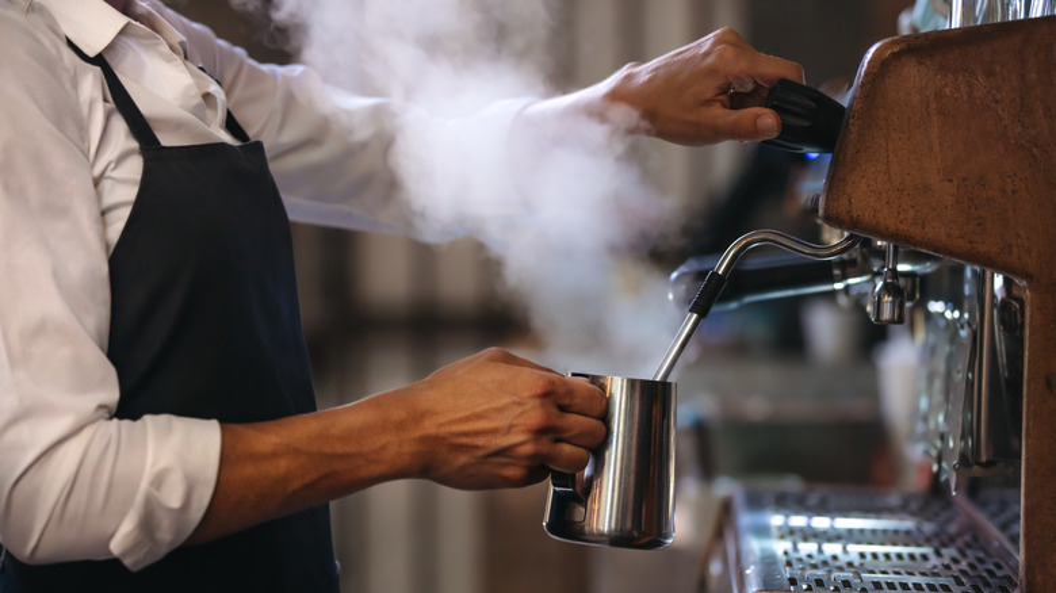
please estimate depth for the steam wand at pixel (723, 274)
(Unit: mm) 747 mm
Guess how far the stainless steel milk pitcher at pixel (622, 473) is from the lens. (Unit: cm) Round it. 71 cm
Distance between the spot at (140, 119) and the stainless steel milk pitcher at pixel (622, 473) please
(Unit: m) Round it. 0.37 m
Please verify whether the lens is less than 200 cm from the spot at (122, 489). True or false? true
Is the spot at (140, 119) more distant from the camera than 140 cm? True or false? false
